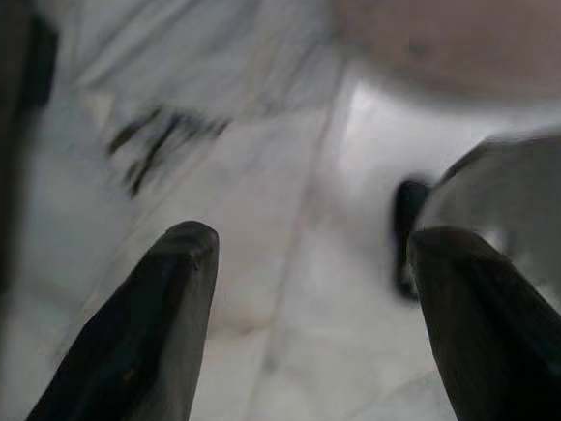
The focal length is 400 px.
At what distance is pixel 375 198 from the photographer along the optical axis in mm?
594

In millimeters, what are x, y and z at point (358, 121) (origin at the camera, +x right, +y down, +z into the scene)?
(118, -135, 591)

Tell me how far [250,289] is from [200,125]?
0.907 feet

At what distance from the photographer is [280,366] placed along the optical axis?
0.636 metres

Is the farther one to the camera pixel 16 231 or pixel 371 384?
pixel 16 231

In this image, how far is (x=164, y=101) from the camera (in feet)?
2.086

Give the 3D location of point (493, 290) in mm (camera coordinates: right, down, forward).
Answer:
(36, 14, 65)

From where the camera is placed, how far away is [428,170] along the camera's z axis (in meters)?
0.579

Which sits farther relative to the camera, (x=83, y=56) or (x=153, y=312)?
(x=83, y=56)

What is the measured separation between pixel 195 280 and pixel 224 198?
0.559 metres

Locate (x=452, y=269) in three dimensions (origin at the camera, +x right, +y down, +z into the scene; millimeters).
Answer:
(34, 12, 76)

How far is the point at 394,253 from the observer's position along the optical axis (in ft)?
1.952

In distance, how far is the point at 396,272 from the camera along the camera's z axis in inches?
23.51

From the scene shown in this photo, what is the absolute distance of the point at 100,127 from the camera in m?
0.670

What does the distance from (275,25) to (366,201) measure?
304mm

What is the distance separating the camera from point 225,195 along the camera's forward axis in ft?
2.068

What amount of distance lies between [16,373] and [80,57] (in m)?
0.677

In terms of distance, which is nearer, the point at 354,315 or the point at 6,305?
the point at 354,315

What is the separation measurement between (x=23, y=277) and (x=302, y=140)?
66.7 cm

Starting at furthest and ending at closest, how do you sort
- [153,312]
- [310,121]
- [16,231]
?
[16,231]
[310,121]
[153,312]

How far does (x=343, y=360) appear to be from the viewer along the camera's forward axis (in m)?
0.619

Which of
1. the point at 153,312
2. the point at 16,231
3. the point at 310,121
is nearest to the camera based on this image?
the point at 153,312

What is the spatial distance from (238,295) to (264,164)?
218 millimetres
